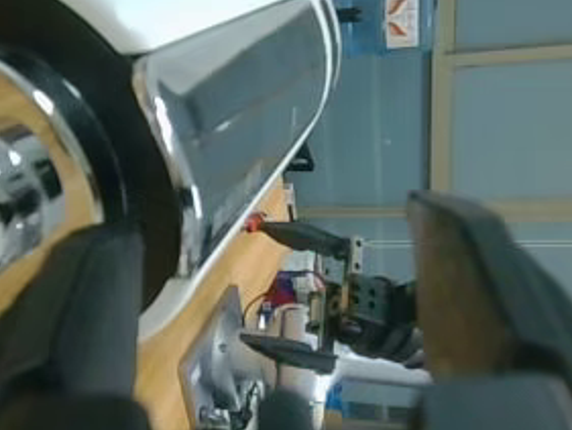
Going by depth from the camera, is the point at column 208, row 255 the nearer one relative to the point at column 507, row 186? yes
Is the gap between the camera and the point at column 526, row 155 smaller than 6 meters? yes
Say the depth of the point at column 410, row 164. Report lengths in metres. Just the number. 2.70
Give me the range from the camera to the point at column 485, row 56. Report lengths in metres. Just the number. 2.47
For this image, determine the depth of the point at column 186, row 208. Report lengths in metres. Just the number. 0.13
